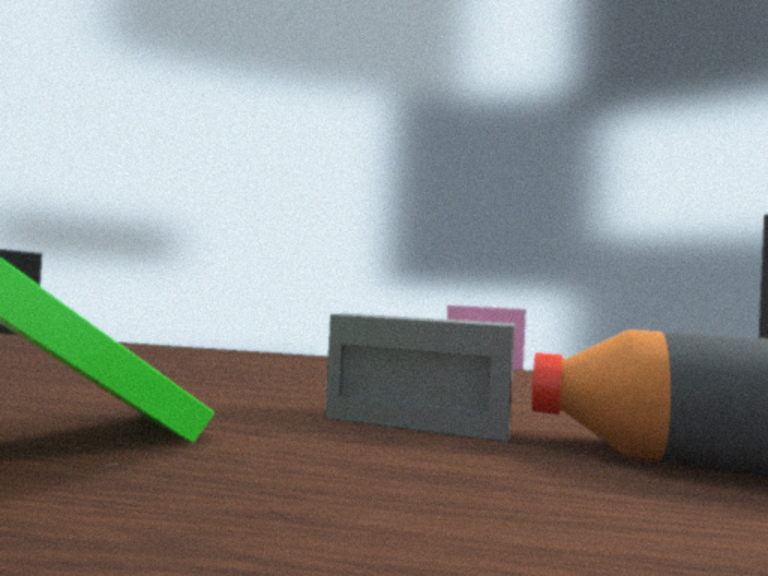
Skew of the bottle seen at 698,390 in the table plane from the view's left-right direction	21 deg
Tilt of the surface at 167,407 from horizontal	90 deg
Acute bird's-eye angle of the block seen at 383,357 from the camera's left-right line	16 deg
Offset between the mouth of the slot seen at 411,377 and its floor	0.5 centimeters
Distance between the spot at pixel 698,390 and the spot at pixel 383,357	14.6 centimeters
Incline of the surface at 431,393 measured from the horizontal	90 deg
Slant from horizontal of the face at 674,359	48 deg
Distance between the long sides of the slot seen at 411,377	2.9 centimeters
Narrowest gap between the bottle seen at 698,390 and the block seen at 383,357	1.0 centimeters
